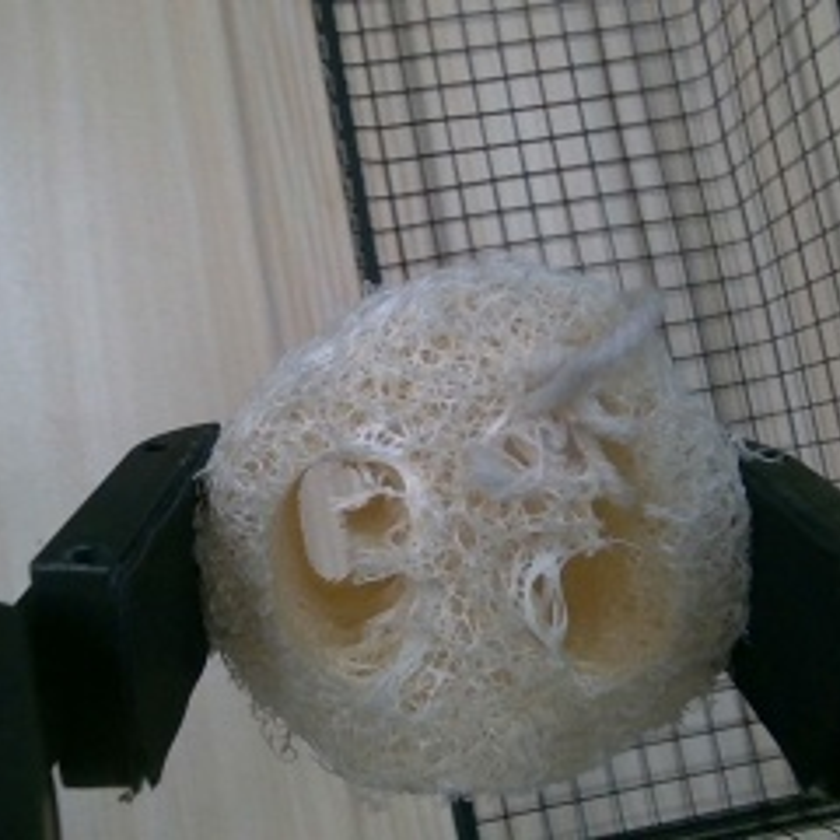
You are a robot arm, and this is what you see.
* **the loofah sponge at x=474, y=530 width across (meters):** 0.06
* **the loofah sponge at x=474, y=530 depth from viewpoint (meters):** 0.07
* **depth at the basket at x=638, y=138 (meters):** 0.28
